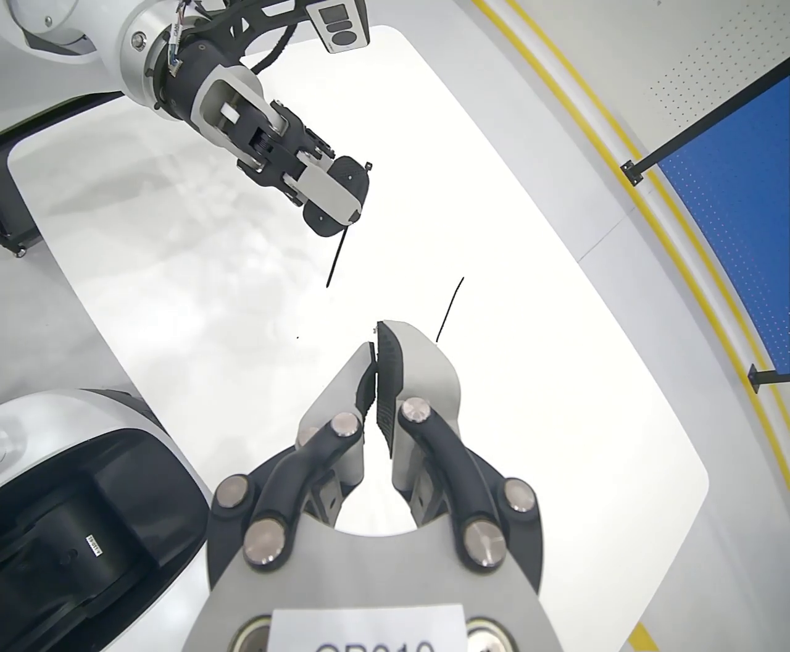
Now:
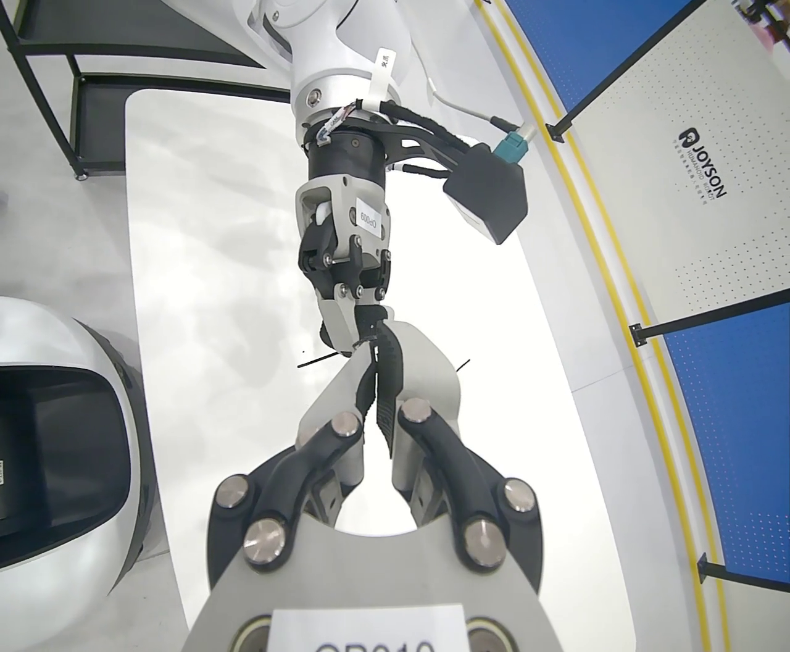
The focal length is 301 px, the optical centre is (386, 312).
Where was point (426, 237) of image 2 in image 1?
[372, 162]
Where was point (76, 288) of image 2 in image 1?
[75, 359]
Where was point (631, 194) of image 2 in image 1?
[580, 21]
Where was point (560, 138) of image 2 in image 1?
out of view
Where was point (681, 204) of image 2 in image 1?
[636, 13]
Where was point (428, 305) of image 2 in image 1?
[402, 235]
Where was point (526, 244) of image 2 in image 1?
[488, 122]
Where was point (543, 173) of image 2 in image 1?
[477, 32]
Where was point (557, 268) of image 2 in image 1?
[529, 135]
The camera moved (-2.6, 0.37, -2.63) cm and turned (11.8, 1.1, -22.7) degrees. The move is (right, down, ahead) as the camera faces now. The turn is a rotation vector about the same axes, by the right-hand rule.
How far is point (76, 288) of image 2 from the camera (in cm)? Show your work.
Same point in image 1: (75, 359)
Lens distortion: too large to triangulate
Depth ~ 68.5 cm
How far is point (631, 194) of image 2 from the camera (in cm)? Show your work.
Same point in image 1: (580, 21)
Lens distortion: too large to triangulate
Depth ~ 135.0 cm
